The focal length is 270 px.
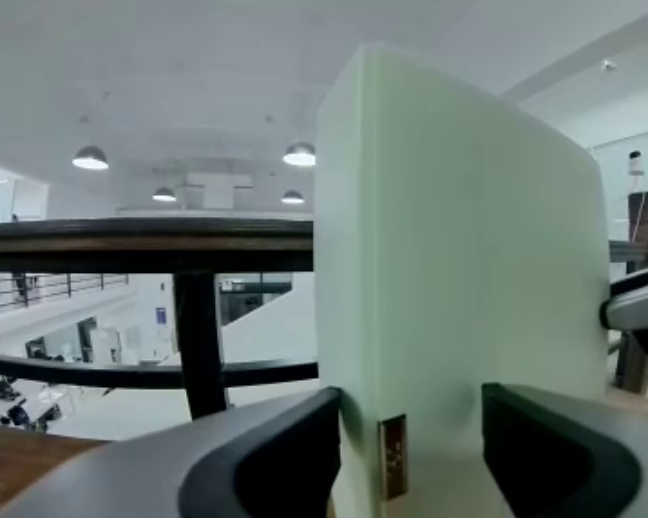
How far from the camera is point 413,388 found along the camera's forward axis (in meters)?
0.101

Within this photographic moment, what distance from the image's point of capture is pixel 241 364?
17.07 inches

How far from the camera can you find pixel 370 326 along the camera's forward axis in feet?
0.331

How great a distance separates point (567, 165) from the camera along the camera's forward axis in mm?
117

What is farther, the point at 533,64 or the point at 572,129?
the point at 572,129

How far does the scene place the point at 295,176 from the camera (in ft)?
20.025

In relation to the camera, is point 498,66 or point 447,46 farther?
point 447,46

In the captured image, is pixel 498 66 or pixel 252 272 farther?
pixel 498 66

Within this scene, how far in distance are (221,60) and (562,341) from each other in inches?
168.31

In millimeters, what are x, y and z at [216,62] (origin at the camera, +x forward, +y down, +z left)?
(3187, -2501, 1531)

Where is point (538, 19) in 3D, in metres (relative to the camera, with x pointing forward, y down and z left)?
(1.092, -1.666, -1.301)

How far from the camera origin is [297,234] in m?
0.413

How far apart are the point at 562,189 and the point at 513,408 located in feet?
0.416

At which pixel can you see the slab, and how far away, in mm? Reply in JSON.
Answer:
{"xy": [453, 321], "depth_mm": 103}

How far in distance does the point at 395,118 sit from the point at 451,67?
2905 millimetres

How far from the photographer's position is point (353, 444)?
0.354 ft

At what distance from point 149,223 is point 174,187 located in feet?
20.797

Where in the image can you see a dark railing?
(55, 249)

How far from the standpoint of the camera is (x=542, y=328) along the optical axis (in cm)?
11.3
